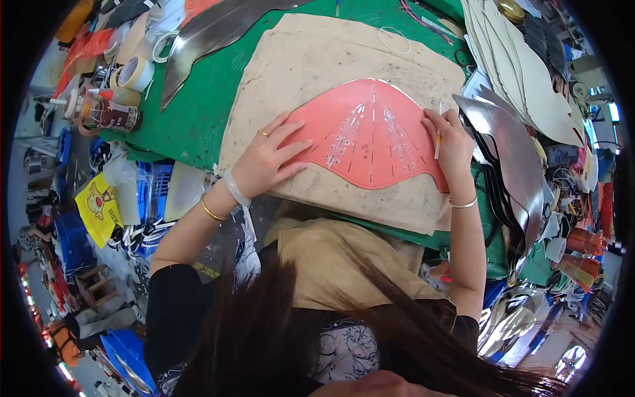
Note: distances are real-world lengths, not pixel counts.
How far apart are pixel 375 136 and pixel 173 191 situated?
887mm

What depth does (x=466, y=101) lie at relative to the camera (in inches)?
11.14

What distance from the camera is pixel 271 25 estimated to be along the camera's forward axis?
0.295 m

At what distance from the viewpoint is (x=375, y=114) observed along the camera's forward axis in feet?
0.994

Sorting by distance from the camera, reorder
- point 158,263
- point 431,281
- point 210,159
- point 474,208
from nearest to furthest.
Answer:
1. point 158,263
2. point 474,208
3. point 210,159
4. point 431,281

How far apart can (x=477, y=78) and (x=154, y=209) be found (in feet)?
4.017

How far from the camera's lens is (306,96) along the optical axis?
30.2 cm

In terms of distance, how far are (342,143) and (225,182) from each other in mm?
185

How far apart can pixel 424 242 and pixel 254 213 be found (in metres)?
0.878

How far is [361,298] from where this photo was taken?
16.4 cm

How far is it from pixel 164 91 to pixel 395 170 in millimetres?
524

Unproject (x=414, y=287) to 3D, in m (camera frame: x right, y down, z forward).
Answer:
(0.100, 0.091, 0.182)

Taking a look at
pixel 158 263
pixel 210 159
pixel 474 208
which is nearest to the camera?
pixel 158 263

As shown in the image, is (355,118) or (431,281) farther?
(431,281)

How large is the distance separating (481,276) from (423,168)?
0.727ft

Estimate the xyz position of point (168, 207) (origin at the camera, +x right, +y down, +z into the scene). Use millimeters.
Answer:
(-708, 37, 763)

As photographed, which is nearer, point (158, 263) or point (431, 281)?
point (158, 263)

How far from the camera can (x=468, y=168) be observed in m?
0.260

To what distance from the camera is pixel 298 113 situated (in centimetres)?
30.6

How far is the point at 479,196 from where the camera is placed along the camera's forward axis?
13.29 inches

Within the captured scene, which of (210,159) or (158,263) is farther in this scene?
(210,159)

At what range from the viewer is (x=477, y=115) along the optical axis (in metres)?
0.282

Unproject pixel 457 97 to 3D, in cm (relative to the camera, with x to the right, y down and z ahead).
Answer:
(26.8, -19.9, 28.7)
